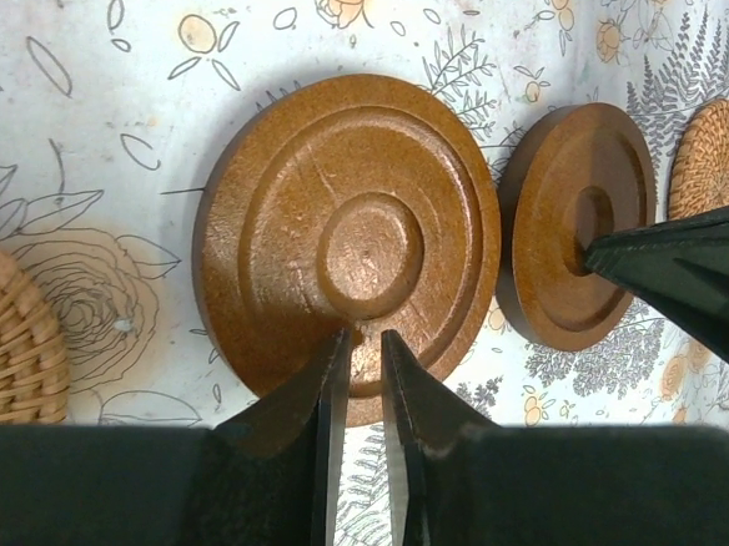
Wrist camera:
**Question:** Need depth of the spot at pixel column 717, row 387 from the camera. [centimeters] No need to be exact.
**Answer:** about 35cm

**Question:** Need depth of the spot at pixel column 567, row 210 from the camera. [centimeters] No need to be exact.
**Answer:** about 20cm

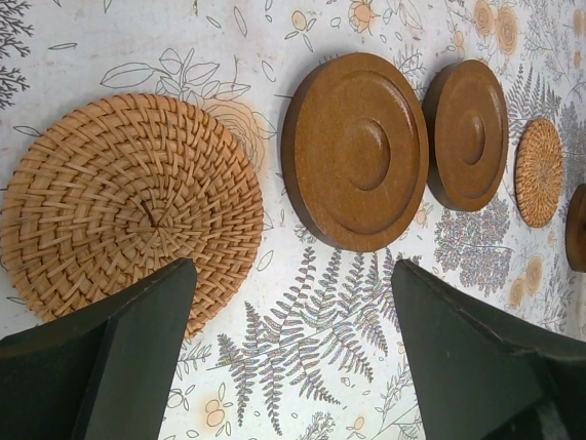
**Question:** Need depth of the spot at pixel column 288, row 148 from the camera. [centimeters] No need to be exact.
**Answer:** about 19cm

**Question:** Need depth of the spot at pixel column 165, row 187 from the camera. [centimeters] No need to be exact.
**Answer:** about 16cm

